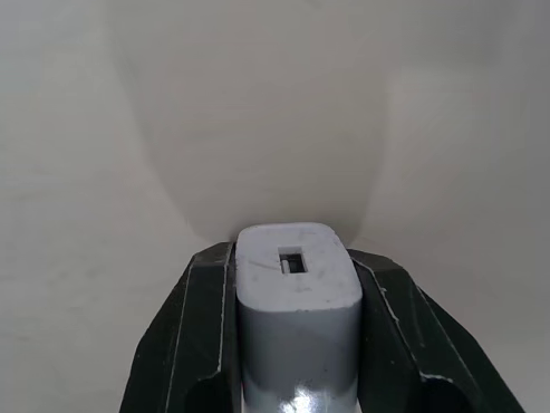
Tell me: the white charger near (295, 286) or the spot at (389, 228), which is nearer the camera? white charger near (295, 286)
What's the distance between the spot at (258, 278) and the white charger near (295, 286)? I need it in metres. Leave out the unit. 0.007
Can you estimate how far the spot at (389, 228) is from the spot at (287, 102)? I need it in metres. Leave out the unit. 0.042
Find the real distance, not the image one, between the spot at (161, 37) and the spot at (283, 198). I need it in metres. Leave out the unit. 0.046
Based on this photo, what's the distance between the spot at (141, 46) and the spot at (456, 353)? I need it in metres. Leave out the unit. 0.082
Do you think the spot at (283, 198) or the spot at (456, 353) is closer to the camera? spot at (456, 353)
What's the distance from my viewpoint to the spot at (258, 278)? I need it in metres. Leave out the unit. 0.080
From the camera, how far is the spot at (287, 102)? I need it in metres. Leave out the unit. 0.101
